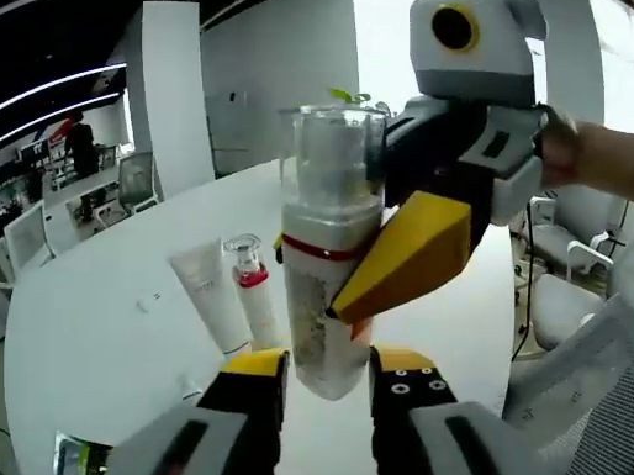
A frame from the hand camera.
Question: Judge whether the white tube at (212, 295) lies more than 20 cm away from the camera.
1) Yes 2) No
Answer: 1

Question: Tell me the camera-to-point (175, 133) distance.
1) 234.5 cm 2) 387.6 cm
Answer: 1

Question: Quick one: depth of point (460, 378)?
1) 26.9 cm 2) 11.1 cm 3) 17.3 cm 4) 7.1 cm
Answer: 1

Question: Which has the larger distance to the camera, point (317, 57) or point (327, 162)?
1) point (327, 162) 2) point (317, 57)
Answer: 2

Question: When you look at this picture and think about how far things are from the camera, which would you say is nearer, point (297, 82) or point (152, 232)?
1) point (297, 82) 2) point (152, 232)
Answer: 2

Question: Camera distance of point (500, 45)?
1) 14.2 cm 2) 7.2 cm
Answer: 2

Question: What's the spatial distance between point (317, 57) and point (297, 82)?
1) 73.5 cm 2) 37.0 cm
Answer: 2

